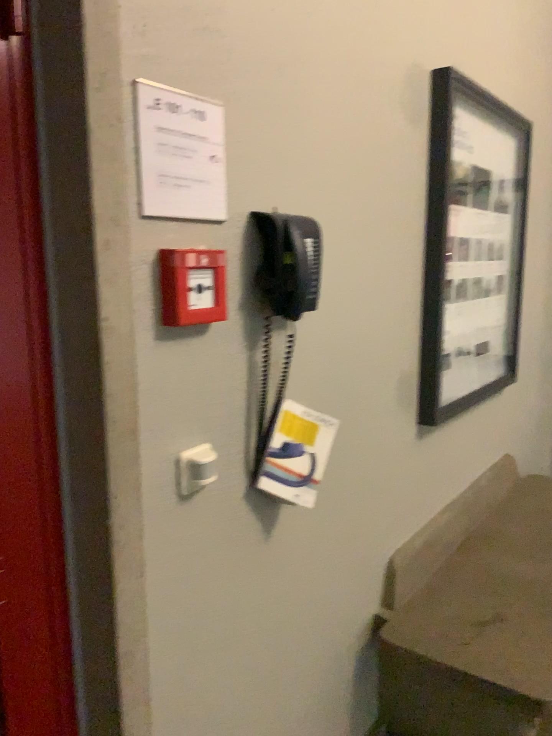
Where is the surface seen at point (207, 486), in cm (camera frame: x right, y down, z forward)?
(-13, 24, 119)

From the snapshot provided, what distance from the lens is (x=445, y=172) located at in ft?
6.43

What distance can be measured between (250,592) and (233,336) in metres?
0.57

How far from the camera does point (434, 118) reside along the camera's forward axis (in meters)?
1.87

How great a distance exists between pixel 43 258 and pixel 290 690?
3.92 feet

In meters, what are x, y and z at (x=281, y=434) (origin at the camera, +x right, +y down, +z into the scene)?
(0.02, 0.16, 1.34)

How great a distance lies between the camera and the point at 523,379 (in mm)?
3043

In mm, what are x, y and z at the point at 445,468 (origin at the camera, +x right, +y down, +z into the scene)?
(628, 400, 2260)

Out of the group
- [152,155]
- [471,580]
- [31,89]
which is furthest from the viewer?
[471,580]

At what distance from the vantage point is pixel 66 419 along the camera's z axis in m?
0.98

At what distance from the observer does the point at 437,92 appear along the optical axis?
6.08ft

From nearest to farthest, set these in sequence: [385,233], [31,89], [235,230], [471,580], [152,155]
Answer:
1. [31,89]
2. [152,155]
3. [235,230]
4. [385,233]
5. [471,580]

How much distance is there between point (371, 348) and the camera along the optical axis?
66.8 inches

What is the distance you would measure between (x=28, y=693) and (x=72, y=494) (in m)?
0.32

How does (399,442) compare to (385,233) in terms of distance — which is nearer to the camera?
(385,233)

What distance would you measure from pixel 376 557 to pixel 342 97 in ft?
4.24

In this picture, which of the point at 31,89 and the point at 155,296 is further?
the point at 155,296

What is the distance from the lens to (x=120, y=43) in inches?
37.0

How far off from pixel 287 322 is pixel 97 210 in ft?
1.69

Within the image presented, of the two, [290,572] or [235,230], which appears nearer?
[235,230]

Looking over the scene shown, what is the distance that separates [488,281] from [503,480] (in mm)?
933

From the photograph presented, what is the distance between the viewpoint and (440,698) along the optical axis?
1.86 metres

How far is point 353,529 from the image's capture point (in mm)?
1711
